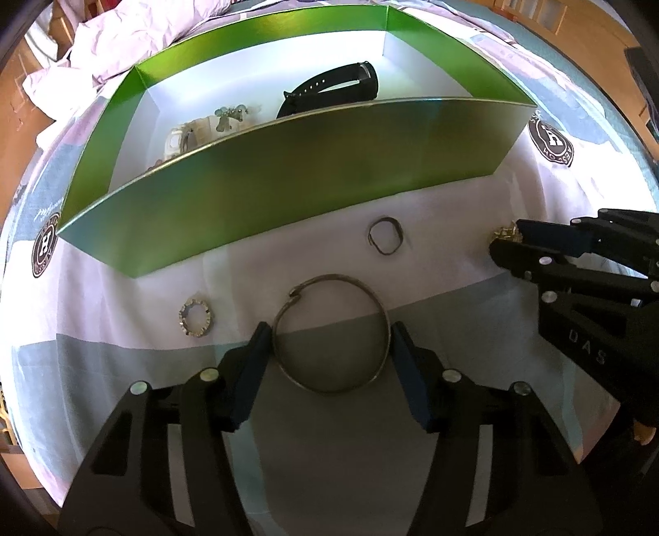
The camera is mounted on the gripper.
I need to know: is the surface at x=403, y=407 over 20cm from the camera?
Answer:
No.
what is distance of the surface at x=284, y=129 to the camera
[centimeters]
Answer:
Somewhere near 8.0cm.
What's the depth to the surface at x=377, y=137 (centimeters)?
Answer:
Maybe 9.7cm.
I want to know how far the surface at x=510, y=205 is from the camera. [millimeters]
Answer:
Around 146mm.
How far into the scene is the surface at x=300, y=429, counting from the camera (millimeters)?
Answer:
104mm, roughly.
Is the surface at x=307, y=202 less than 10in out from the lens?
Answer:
Yes.
